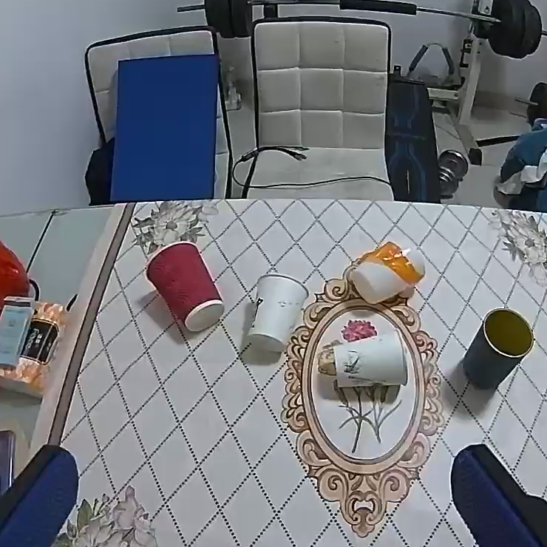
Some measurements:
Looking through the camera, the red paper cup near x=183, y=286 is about 61.5 centimeters away.
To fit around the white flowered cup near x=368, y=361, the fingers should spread 5.8 centimeters.
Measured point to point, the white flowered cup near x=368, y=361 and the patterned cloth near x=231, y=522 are 25.5 centimeters apart.
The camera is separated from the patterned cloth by 49.8 centimeters.
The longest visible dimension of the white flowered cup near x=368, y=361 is 8.8 centimeters.
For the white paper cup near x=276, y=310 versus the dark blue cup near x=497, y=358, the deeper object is the white paper cup.
